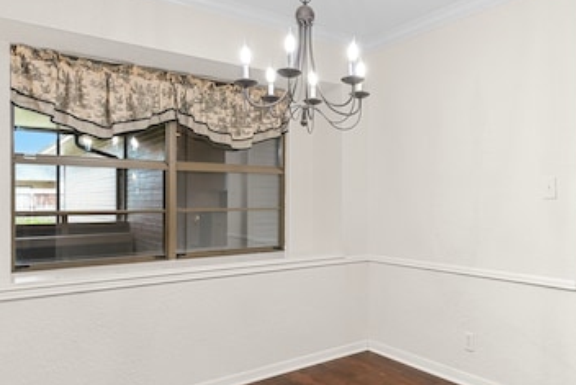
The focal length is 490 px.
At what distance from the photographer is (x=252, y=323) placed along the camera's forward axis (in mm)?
3691

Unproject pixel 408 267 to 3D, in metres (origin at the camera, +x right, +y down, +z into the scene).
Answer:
(0.98, 0.61, 3.82)

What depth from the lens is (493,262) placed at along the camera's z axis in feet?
10.2

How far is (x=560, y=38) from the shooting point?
2662mm

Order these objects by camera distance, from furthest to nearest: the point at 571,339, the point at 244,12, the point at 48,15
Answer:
the point at 244,12 → the point at 48,15 → the point at 571,339

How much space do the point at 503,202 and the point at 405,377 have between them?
149 centimetres

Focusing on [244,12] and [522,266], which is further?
[244,12]

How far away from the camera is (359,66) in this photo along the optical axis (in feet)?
7.35

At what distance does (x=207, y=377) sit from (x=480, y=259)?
6.72ft

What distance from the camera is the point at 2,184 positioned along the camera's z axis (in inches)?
125

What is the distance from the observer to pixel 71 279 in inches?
125

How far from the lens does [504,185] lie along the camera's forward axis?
302cm

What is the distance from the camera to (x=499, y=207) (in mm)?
3053

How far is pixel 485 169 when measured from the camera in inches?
125

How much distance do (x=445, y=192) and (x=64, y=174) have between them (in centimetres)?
260

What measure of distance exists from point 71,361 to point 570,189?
3058mm

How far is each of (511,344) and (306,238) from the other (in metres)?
1.93

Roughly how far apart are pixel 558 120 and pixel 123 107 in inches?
110

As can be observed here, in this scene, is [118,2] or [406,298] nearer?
[118,2]

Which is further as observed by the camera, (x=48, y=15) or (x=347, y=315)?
(x=347, y=315)

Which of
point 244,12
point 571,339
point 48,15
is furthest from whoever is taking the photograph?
point 244,12

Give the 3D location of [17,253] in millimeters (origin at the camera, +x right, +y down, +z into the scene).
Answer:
(-1632, 379, 3393)

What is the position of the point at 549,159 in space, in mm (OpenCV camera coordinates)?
(1581, -199, 2733)
